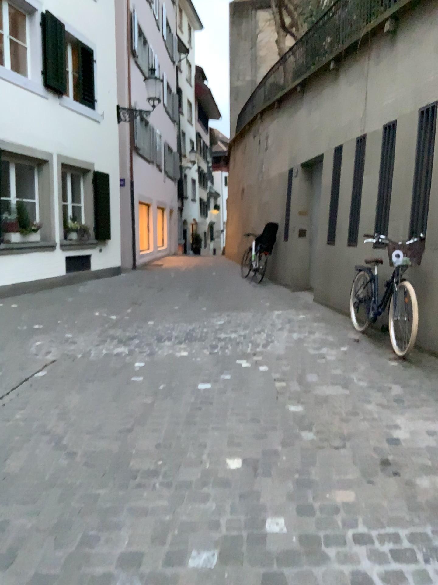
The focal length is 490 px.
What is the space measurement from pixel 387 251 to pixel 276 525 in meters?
3.41

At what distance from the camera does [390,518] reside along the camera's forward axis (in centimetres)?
217

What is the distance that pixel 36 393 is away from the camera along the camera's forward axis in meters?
4.05

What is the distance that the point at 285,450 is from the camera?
2869mm

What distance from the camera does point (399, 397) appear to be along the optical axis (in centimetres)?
370

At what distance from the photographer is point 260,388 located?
13.2ft

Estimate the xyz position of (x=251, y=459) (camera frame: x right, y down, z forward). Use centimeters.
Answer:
(19, 98, 277)

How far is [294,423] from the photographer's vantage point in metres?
3.28

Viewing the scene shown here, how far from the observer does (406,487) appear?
243 centimetres

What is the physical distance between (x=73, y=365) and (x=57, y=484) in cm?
233

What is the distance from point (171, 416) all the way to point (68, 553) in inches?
59.5

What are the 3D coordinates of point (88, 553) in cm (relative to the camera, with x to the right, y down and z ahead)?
(-52, 108, 198)

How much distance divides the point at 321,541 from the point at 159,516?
72 centimetres

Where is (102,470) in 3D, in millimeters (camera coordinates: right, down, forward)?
(-631, 1008, 2676)

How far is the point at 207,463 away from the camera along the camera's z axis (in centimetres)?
273

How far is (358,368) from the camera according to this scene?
4.51 m
